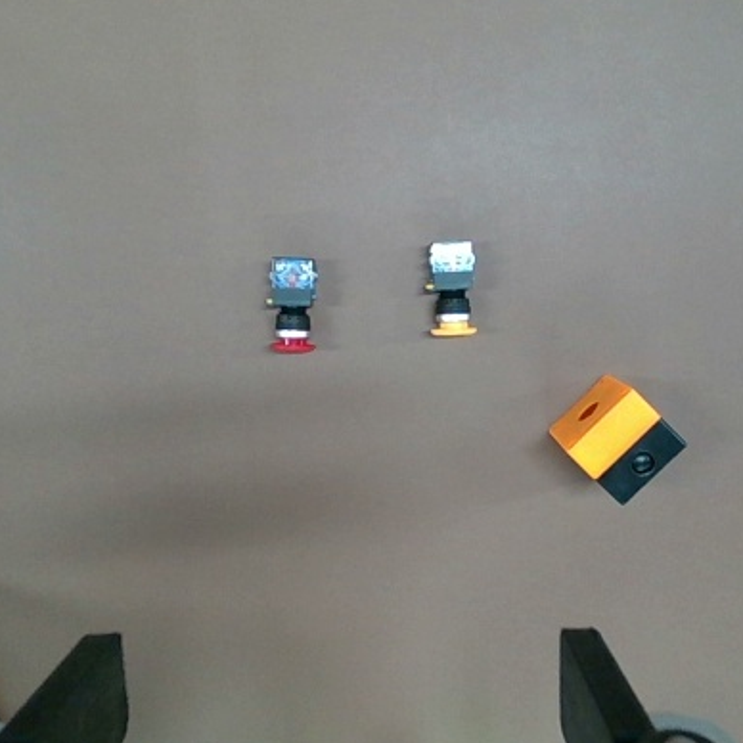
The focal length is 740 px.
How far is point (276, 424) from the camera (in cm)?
65.4
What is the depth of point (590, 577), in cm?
68.1
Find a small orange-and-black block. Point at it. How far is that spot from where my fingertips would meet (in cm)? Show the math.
Where the fingertips would meet: at (342, 644), depth ≈ 16.4 cm
Small orange-and-black block: at (613, 433), depth ≈ 57.8 cm
Ahead = object depth - fingertip depth = 57.8 - 16.4 = 41.4 cm
Right of the fingertips ≈ 18.4 cm
Down from the fingertips ≈ -1.4 cm
Distance = sqrt(ahead^2 + right^2 + down^2) = sqrt(41.4^2 + 18.4^2 + (-1.4)^2) = 45.3 cm
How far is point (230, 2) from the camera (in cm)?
59.4
